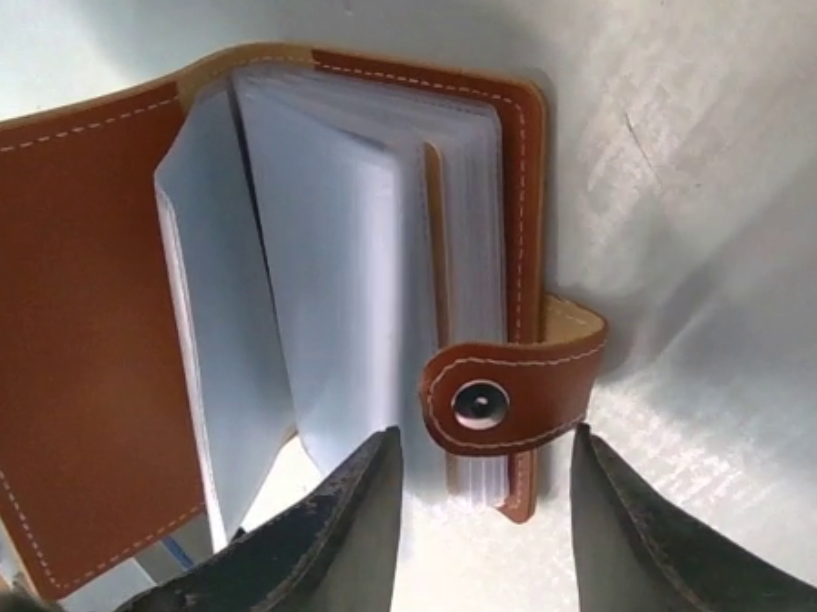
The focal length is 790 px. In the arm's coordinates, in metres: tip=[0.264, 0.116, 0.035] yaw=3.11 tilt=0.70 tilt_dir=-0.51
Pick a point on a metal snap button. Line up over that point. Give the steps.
Metal snap button: at (483, 396)
Spot straight below the gripper: (563, 380)
Gap right in the picture ≈ 0.005 m (measured in the arm's xy plane; from this camera angle, the point appears left of the landing spot)
Gap up in the picture ≈ 0.019 m (measured in the arm's xy plane; from this camera angle, the point appears below the landing spot)
Picture right, in the arm's axes = (cos(yaw), sin(yaw)) = (cos(3.11), sin(3.11)) = (-1.000, 0.032)
Picture up, in the arm's axes = (-sin(yaw), cos(yaw)) = (-0.032, -1.000)
Move = gap right × picture right + gap up × picture up = 0.005 × (-1.000, 0.032) + 0.019 × (-0.032, -1.000) = (-0.006, -0.019) m
Target = tip + move = (0.264, 0.116) + (-0.006, -0.019) = (0.258, 0.097) m
Length of the move = √((-0.006)² + (-0.019)²) = 0.01992 m
Lined up before moving (within 0.02 m)? 0.01992 < 0.02, so yes
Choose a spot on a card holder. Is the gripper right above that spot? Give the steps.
Card holder: at (0, 214)
Spot straight below the gripper: (563, 380)
Gap right in the picture ≈ -0.071 m
Gap up in the picture ≈ 0.044 m
Picture right, in the arm's axes = (cos(yaw), sin(yaw)) = (cos(3.11), sin(3.11)) = (-1.000, 0.032)
Picture up, in the arm's axes = (-sin(yaw), cos(yaw)) = (-0.032, -1.000)
Move = gap right × picture right + gap up × picture up = -0.071 × (-1.000, 0.032) + 0.044 × (-0.032, -1.000) = (0.070, -0.046) m
Target = tip + move = (0.264, 0.116) + (0.070, -0.046) = (0.334, 0.070) m
Length of the move = √(0.070² + (-0.046)²) = 0.084 m
Lined up (within 0.02 m)? 0.084 ≥ 0.02, so no
